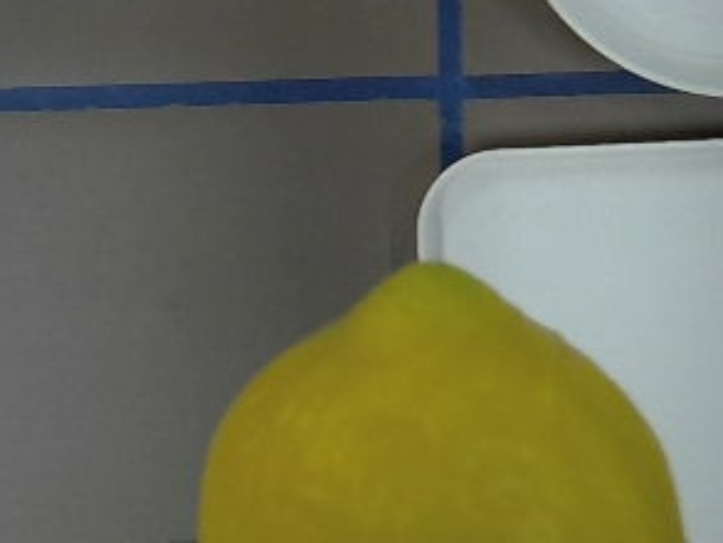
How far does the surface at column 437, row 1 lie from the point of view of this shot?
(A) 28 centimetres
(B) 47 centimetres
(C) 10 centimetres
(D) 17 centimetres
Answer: B
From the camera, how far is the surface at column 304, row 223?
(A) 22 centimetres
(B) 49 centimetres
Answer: B
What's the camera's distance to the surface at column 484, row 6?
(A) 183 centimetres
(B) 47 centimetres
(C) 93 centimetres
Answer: B
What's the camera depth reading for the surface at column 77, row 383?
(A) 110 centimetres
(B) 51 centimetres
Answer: B
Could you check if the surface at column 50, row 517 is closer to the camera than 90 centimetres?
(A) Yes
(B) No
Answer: A
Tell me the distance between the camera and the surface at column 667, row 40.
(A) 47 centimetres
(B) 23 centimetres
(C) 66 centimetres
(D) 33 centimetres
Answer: A
